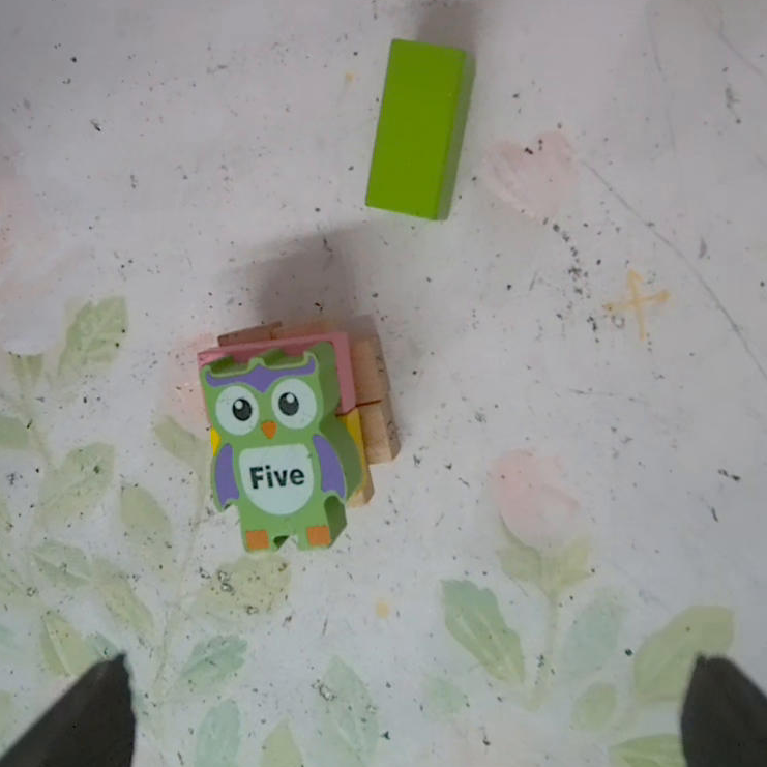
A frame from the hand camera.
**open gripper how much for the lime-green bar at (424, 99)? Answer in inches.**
around 1.3 in

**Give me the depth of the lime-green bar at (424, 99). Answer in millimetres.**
around 263 mm

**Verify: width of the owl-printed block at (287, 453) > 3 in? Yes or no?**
no

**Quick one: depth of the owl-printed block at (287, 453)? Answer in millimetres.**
around 256 mm

